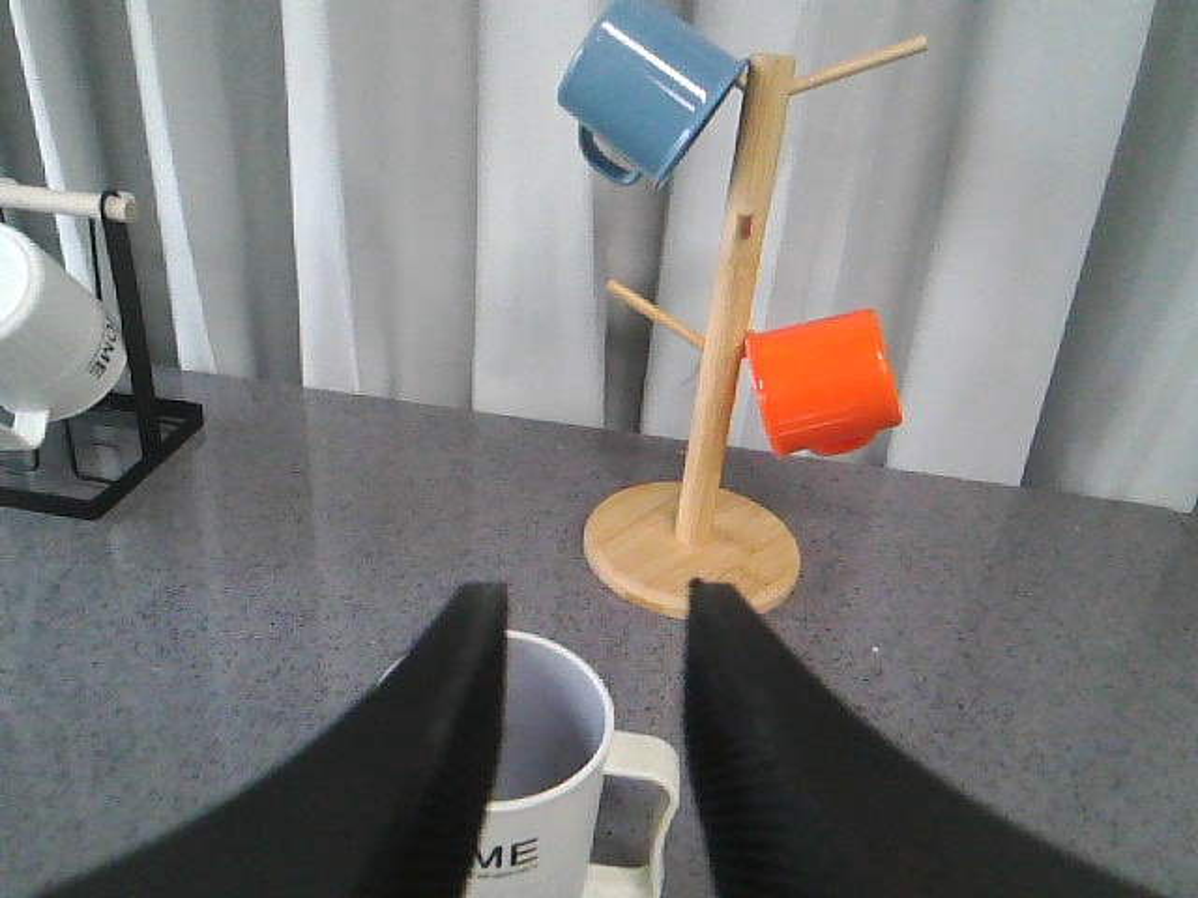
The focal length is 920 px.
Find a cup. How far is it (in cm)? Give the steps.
Position in the image: (646, 79)
Opposite edges: (577, 52), (698, 134)
Apparent size = √((698 − 577)² + (134 − 52)²) = 146 px
Physical size ≈ 7.0 cm
Distance from the camera = focal length × physical size / apparent size = 920 × 7.0 / 146 = 44.1 cm
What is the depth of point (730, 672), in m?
0.093
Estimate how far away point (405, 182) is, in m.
0.666
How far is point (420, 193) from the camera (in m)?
0.672
